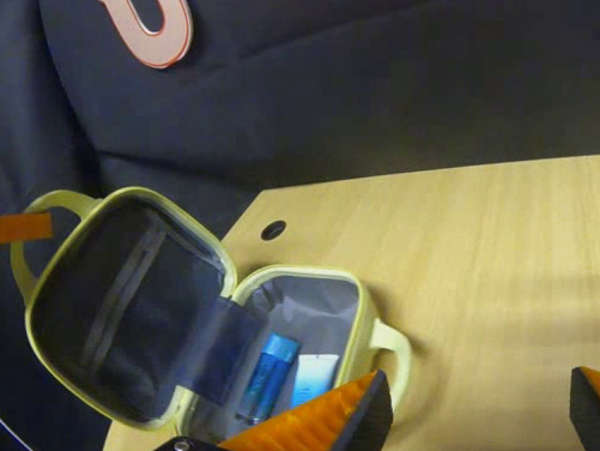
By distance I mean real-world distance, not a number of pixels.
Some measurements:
[request] How far off is the spot at pixel [407, 59] from the spot at pixel [591, 16]?
[reply] 23.3 cm
[request] Tell me if the spot at pixel [591, 16] is farther away than the spot at pixel [241, 407]. (Y/N)
[reply] N
[request] Looking at this photo, is the spot at pixel [388, 257] or the spot at pixel [271, 152] farther from where the picture was taken?
[reply] The spot at pixel [271, 152]
[request] I want the depth gap: how far behind the spot at pixel [407, 59] is the spot at pixel [168, 84]?
[reply] 20.2 cm
[request] Give me the range from the camera to the spot at pixel [279, 436].
[reply] 10.8 cm
[request] Find the real distance, not the image one, between the spot at pixel [271, 152] and the spot at pixel [388, 257].
[reply] 33.0 cm
[request] How far would I have to move to get from the spot at pixel [168, 84] to the spot at pixel [279, 436] in a straight line?
[reply] 67.7 cm
